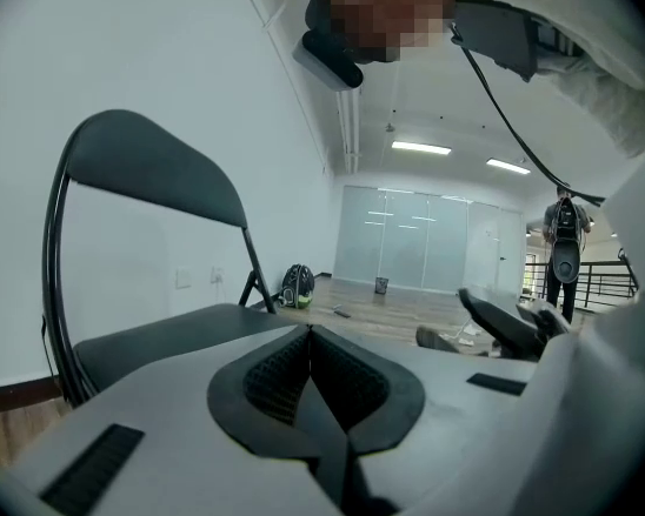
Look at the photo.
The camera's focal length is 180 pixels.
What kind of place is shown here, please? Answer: It is a bright indoor room with white walls and a wood-look floor.
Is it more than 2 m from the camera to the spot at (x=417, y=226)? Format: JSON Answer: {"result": true}
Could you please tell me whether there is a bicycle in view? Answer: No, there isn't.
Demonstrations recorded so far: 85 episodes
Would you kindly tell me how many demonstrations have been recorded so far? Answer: 85 episodes
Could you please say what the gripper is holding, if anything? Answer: The gripper doesn't appear to be holding anything.
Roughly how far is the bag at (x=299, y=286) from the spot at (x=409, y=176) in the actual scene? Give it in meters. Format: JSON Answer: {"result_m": 3.61}
